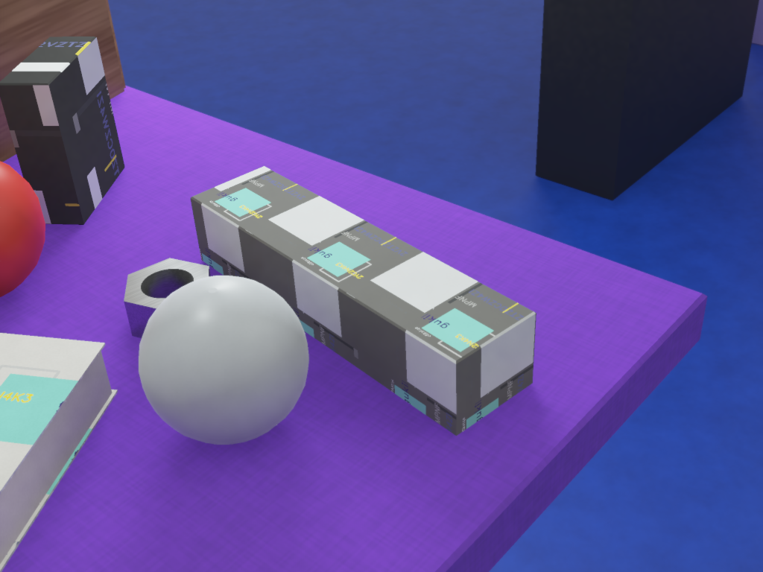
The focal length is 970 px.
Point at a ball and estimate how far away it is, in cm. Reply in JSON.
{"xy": [223, 360], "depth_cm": 35.3}
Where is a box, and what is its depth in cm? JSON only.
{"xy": [372, 296], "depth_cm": 40.8}
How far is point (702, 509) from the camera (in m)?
1.290
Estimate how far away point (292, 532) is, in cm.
35.5
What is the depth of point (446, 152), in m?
2.183
